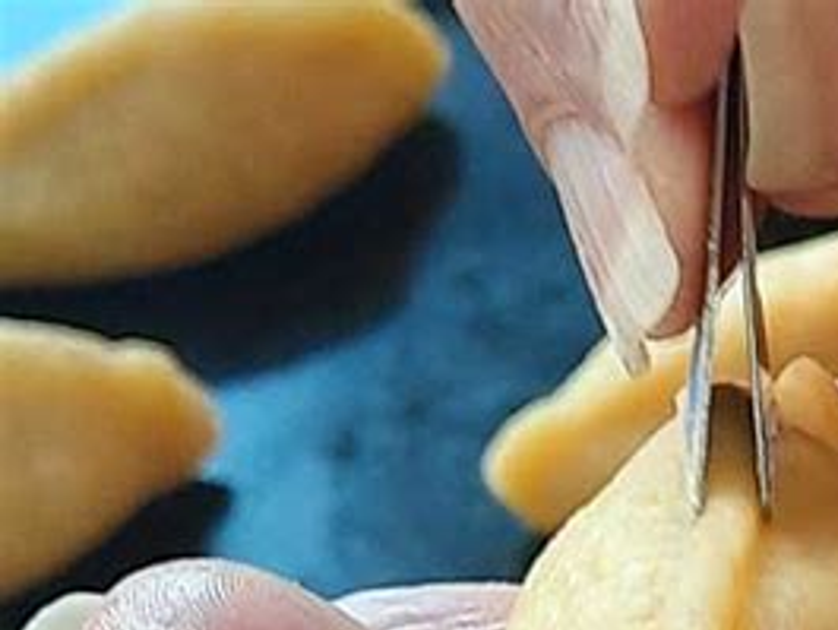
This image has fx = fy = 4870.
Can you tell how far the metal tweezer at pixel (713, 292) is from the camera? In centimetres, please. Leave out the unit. 32.6
